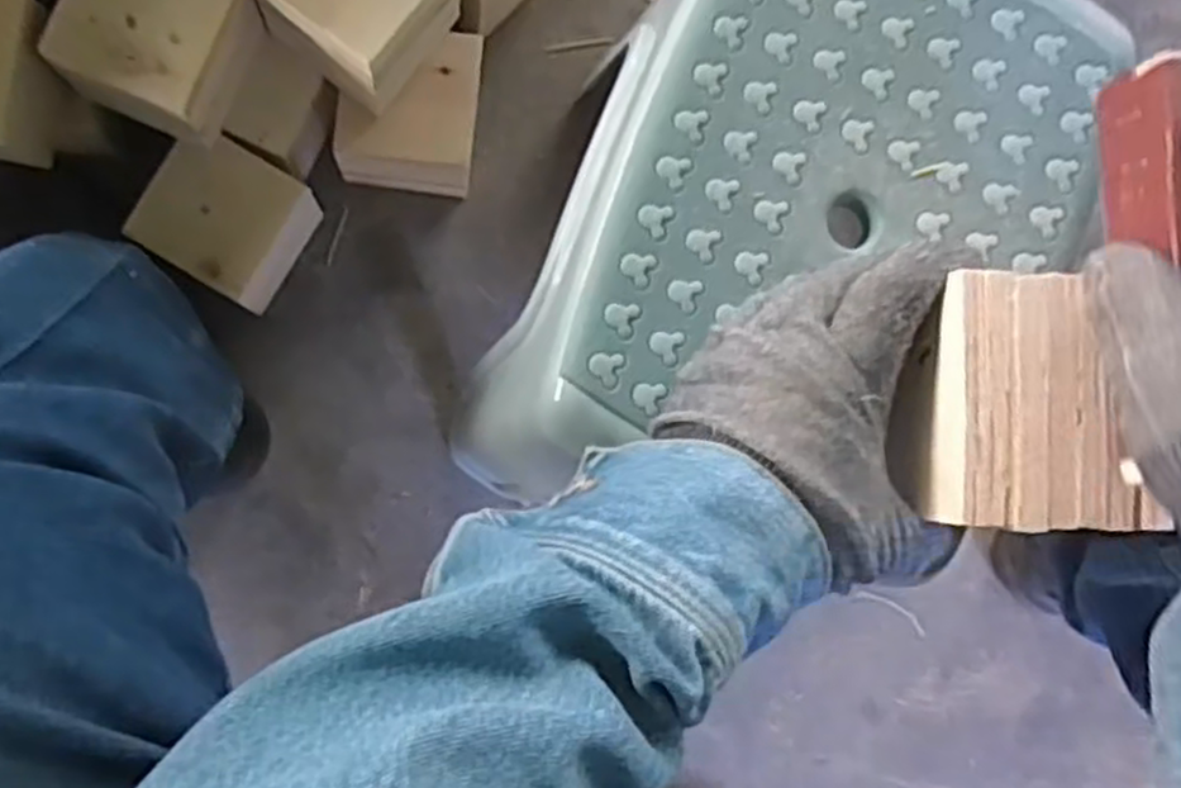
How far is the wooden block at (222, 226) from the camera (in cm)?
68.5
